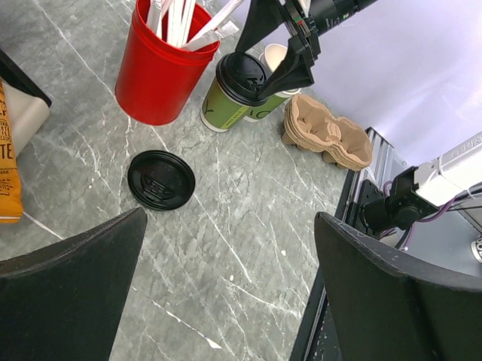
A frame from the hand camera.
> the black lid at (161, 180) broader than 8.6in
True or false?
False
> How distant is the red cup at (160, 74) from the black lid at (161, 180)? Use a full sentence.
The black lid at (161, 180) and the red cup at (160, 74) are 5.5in apart.
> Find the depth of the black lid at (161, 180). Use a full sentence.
The black lid at (161, 180) has a depth from the camera of 16.2in.
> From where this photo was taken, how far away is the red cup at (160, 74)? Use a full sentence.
From the viewpoint of this photo, the red cup at (160, 74) is 14.6in away.
